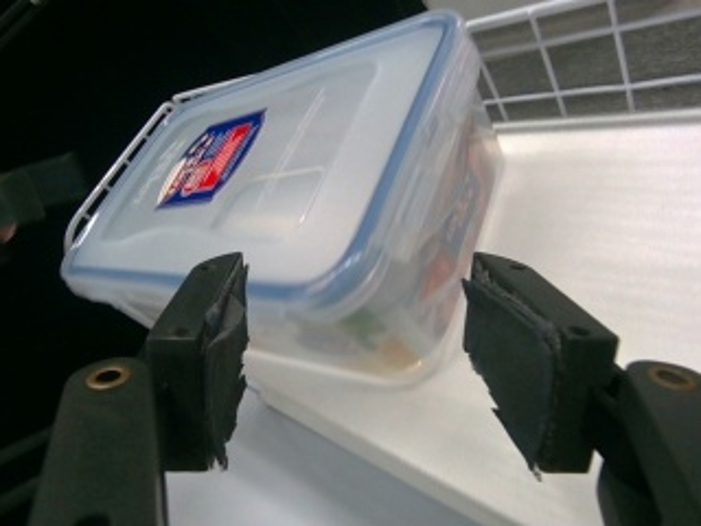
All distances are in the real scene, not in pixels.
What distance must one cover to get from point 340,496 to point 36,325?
0.844 meters

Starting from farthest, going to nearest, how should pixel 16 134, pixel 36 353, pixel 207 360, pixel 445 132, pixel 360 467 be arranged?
pixel 36 353 → pixel 16 134 → pixel 360 467 → pixel 445 132 → pixel 207 360

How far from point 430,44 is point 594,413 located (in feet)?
0.448

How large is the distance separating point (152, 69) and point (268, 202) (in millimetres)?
889

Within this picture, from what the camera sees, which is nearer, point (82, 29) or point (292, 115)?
point (292, 115)

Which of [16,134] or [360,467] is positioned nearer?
[360,467]

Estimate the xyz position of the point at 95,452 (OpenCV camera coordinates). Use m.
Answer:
(-0.029, 0.022, 0.052)

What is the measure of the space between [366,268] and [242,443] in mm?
387

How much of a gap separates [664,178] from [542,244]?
4.5 centimetres

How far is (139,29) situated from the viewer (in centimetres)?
86.4

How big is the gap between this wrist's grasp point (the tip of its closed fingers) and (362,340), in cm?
5.5

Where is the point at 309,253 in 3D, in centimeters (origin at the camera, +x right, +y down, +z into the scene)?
(-1.2, -0.3, 14.1)

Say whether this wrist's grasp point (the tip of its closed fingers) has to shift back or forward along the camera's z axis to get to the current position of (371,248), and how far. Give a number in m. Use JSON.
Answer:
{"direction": "forward", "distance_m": 0.022}

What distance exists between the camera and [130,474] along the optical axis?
0.050 meters

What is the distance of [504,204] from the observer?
0.653 feet

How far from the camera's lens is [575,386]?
0.240ft

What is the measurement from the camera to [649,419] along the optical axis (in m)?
0.061

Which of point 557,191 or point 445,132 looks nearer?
point 445,132

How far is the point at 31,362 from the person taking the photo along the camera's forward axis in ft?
3.143

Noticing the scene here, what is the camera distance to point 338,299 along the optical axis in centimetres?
13.4

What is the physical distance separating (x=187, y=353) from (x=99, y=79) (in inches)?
38.12

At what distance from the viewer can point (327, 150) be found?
0.546ft

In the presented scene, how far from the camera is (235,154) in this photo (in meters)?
0.204

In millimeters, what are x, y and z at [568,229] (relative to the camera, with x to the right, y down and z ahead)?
(79, -12, 178)

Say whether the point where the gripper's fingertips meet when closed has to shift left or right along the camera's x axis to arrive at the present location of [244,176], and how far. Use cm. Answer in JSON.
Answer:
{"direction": "left", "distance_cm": 4.3}

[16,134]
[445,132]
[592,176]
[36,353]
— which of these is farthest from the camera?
[36,353]

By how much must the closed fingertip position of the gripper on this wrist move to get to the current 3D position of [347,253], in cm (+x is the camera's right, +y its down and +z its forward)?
(-0.2, -0.9, 2.2)
